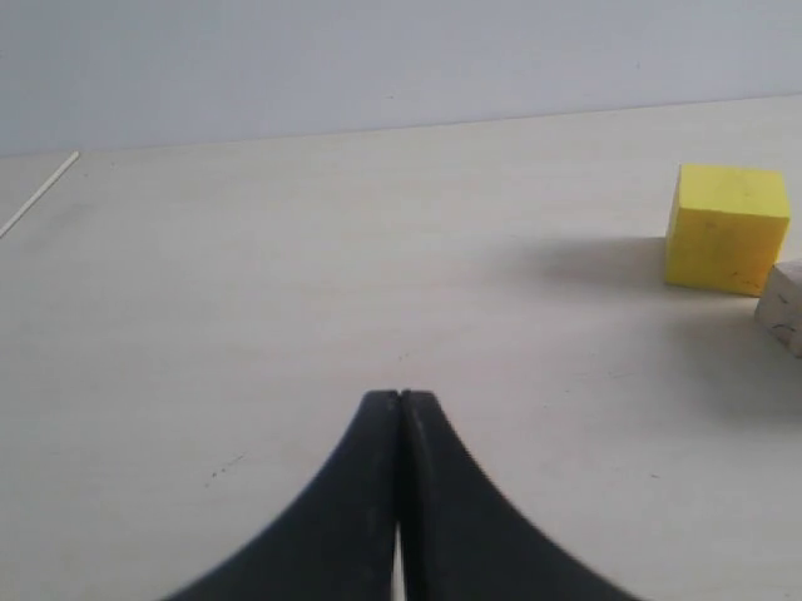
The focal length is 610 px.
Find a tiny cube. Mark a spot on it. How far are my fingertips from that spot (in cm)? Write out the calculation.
Where the fingertips would meet: pixel (407, 436), depth ≈ 12.0 cm
Tiny cube: pixel (731, 212), depth ≈ 36.8 cm
Ahead = object depth - fingertip depth = 36.8 - 12.0 = 24.8 cm
Right of the fingertips ≈ 19.5 cm
Down from the fingertips ≈ -6.8 cm
Total distance = √(ahead² + right² + down²) = √(24.8² + 19.5² + (-6.8)²) = 32.3 cm
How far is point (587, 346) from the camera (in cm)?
37.1
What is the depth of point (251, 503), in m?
0.30
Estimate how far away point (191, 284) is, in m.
0.46
